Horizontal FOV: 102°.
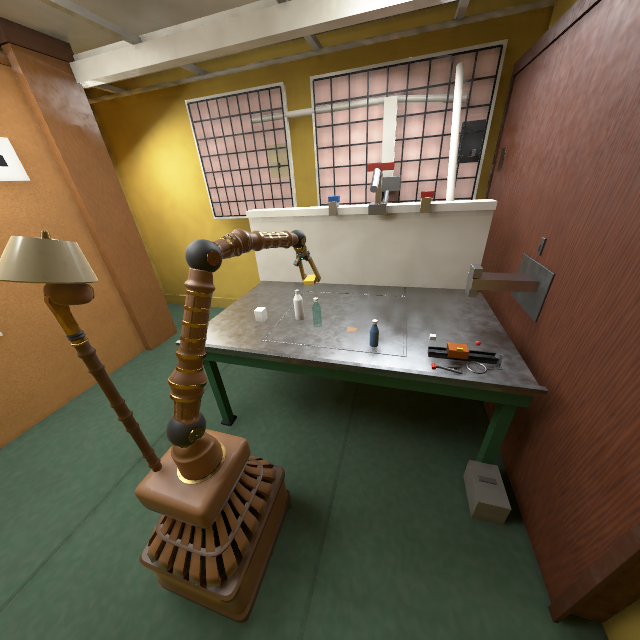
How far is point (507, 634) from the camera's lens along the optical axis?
1.13 metres

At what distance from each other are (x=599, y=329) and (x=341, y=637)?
1740 mm

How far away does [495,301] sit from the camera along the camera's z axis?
7.110ft

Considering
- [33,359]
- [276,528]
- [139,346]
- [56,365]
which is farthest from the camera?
[139,346]

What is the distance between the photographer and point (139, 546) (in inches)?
58.89

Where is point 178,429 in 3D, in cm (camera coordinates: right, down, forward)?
(-55.0, 42.5, 99.8)

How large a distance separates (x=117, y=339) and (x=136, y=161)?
98.05 inches

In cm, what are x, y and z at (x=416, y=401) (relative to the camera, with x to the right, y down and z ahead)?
(86.7, 73.2, 230.8)

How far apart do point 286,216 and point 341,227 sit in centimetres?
52.0

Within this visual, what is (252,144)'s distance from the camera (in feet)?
9.70

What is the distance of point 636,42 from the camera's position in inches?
38.99

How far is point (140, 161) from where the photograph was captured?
139.32 inches

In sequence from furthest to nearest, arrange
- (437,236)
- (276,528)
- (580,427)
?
(437,236) > (276,528) > (580,427)

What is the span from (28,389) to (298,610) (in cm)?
281.8

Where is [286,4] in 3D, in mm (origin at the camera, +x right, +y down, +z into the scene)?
(-226, -2124, 1730)

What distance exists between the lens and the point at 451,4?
211.4cm

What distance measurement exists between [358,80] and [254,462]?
329.8 cm

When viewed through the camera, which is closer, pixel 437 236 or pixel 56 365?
pixel 437 236

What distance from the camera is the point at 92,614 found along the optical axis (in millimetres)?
1265

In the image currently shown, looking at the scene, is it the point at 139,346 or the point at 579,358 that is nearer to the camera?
the point at 579,358

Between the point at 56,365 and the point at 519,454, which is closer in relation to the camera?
the point at 519,454

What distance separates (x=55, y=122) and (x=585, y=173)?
3851mm

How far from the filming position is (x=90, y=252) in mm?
2665
